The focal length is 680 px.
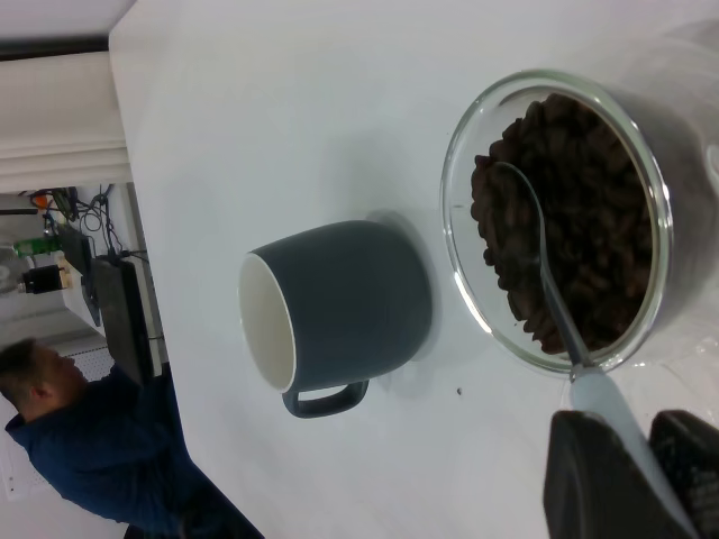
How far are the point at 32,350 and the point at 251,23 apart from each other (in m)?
1.835

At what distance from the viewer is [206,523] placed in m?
2.124

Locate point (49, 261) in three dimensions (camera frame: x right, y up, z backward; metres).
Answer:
(-1.083, 0.053, -2.459)

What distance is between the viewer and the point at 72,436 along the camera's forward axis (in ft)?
6.479

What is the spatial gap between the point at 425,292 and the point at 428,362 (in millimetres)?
45

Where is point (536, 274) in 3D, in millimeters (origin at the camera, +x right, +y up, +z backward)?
(54, 0, -203)

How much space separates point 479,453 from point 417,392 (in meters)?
0.056

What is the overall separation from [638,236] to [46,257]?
2572 mm

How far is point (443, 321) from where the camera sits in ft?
1.207

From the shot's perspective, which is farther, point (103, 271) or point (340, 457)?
point (103, 271)

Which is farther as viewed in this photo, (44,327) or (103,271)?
(44,327)

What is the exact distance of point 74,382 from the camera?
2.092 metres

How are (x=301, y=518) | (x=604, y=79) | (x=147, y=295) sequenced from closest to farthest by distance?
1. (x=604, y=79)
2. (x=301, y=518)
3. (x=147, y=295)

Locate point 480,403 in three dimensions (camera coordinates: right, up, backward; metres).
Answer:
(0.066, -0.067, -0.356)

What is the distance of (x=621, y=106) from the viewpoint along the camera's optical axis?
0.171 m

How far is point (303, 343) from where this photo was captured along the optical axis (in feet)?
1.114

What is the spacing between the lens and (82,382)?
83.87 inches

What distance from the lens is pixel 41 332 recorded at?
259.6 cm

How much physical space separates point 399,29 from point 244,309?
0.176 meters

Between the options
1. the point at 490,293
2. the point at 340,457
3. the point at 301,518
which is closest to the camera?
the point at 490,293

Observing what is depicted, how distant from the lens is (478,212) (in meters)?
0.217

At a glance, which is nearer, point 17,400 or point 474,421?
point 474,421

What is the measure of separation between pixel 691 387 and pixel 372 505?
0.302 m
